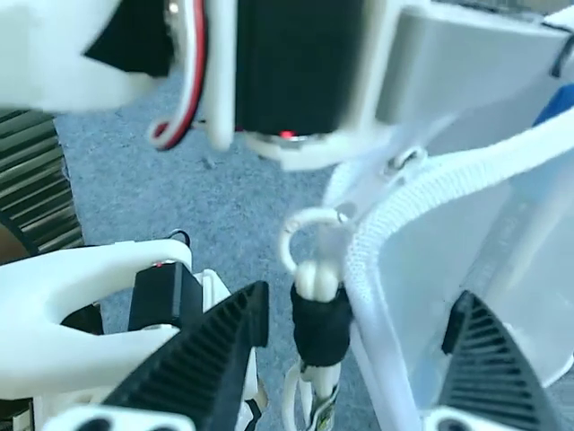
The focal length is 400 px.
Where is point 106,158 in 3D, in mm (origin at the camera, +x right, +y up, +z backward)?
(-227, 68, -480)

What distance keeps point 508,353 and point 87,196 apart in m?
0.455

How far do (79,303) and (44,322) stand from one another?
0.068 ft

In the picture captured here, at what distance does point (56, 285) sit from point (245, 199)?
0.739ft

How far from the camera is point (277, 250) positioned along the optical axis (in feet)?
1.123

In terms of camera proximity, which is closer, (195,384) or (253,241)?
(195,384)

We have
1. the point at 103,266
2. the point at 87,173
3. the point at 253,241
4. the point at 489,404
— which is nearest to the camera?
the point at 489,404

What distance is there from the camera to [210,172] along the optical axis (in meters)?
0.413

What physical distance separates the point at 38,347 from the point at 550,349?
281 mm

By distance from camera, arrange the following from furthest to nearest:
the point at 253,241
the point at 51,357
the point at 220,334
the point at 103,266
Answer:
1. the point at 253,241
2. the point at 103,266
3. the point at 51,357
4. the point at 220,334

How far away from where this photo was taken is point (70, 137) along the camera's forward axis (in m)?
0.525

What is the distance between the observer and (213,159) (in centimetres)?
42.6

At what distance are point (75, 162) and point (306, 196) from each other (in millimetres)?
304

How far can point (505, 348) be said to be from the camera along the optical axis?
0.092 m

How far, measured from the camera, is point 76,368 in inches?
5.96

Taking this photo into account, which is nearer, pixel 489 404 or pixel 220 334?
pixel 489 404

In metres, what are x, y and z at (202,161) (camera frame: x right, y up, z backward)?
(-0.101, 0.058, -0.428)

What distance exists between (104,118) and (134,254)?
1.369 ft

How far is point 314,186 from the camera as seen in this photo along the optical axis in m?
0.376

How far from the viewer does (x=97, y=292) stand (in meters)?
0.181

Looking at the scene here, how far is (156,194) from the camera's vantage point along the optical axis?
0.417 meters

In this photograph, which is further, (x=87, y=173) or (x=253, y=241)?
(x=87, y=173)

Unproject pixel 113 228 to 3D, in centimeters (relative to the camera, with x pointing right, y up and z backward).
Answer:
(-18.5, -1.3, -40.6)
